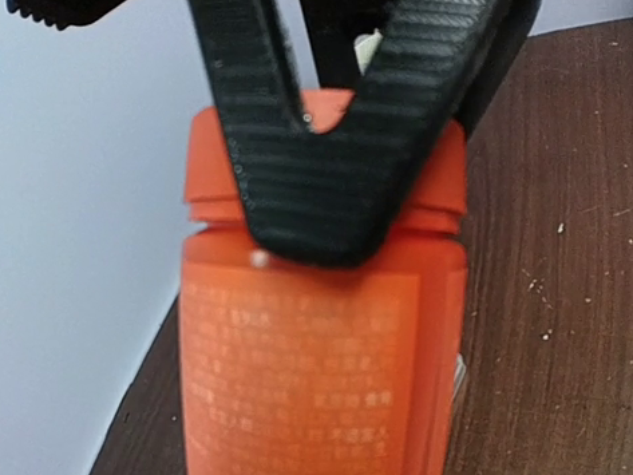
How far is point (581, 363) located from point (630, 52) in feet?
1.318

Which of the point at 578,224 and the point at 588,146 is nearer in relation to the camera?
the point at 578,224

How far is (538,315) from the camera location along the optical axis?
12.39 inches

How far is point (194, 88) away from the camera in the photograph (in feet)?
2.452

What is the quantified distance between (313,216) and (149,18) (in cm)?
78.9

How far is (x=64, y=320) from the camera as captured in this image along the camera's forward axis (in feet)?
1.783

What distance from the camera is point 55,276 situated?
541 mm

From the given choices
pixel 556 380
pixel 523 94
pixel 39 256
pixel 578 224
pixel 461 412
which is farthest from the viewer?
pixel 39 256

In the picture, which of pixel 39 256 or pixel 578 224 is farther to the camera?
pixel 39 256

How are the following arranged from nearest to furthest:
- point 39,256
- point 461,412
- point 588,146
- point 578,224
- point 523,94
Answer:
1. point 461,412
2. point 578,224
3. point 588,146
4. point 523,94
5. point 39,256

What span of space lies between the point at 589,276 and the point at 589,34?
0.389 m

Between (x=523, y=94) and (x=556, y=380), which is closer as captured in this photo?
(x=556, y=380)

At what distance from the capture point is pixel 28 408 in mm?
483

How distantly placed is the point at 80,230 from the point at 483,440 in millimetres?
562

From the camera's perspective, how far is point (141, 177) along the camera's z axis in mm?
656

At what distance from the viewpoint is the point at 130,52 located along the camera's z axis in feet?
2.152

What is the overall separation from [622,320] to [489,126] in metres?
0.290

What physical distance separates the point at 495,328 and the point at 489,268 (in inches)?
2.40

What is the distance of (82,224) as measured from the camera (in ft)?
1.899

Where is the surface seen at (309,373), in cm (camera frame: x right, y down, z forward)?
(-0.1, 1.9, 6.2)

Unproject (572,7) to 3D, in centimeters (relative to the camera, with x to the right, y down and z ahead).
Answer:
(36.6, -33.9, 52.5)

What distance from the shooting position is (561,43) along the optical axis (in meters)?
0.513

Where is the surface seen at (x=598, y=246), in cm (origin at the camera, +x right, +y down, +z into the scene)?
(22.9, 0.3, 31.8)
